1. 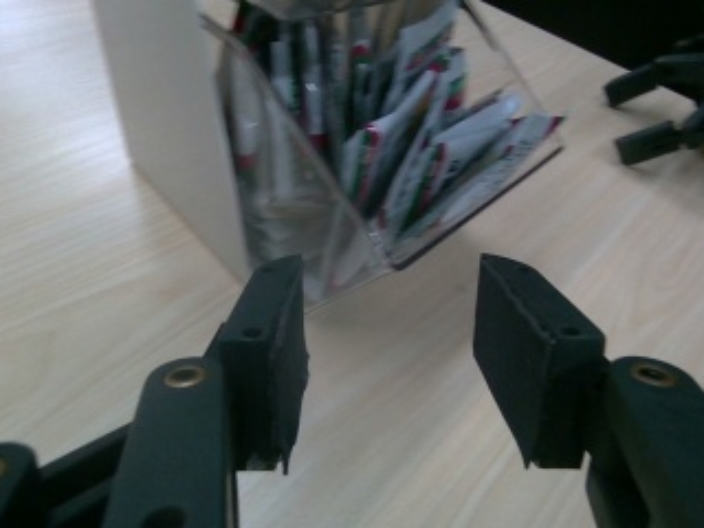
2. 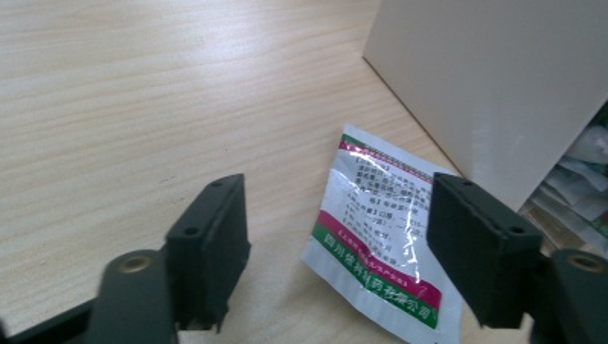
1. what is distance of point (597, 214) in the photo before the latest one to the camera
about 326 mm
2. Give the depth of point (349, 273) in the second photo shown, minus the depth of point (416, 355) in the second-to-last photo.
-112 mm
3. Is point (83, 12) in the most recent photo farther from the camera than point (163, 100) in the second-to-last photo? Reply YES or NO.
NO
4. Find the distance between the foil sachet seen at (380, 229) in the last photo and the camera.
about 135 mm
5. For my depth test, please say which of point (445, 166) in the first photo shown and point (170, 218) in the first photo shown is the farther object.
point (170, 218) in the first photo shown
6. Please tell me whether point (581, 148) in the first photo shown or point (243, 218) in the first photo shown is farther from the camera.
point (581, 148) in the first photo shown
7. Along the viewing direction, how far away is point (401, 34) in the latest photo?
about 175 mm
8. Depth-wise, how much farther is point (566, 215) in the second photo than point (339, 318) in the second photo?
about 20 mm
